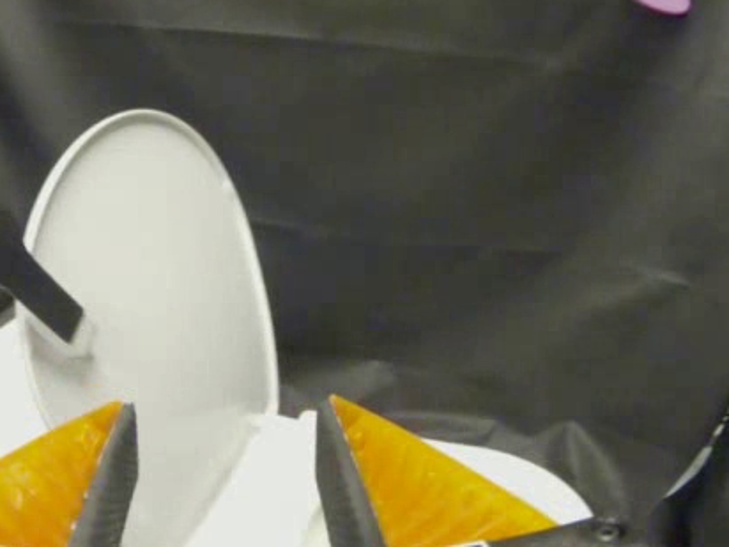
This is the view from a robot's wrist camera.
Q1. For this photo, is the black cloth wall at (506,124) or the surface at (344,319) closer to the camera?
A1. I'd say the black cloth wall at (506,124).

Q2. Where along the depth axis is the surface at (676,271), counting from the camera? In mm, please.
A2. 493 mm or so.

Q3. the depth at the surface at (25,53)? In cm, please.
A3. Around 41.0 cm.

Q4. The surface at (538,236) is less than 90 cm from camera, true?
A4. yes

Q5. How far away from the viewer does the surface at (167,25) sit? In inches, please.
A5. I'd say 16.0 in.

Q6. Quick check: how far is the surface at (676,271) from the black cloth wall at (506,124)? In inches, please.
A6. 9.5 in

